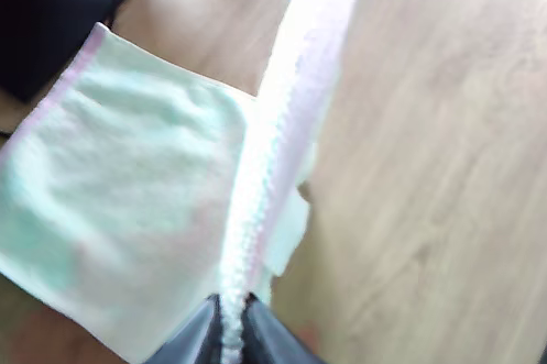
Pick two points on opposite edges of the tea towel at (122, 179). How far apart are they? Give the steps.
Physical size ~ 22.7 cm
Edges: (39, 299), (196, 75)
Apparent size = sqrt((196 - 39)**2 + (299 - 75)**2) = 274 px
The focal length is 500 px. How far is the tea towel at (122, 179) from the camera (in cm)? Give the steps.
Depth = focal length * physical size / apparent size = 500 * 22.7 / 274 = 41.4 cm
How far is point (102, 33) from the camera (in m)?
0.461
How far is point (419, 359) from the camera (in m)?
0.339
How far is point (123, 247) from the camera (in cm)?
38.8
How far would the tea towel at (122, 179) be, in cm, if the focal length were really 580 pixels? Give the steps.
Depth = focal length * physical size / apparent size = 580 * 22.7 / 274 = 48.1 cm
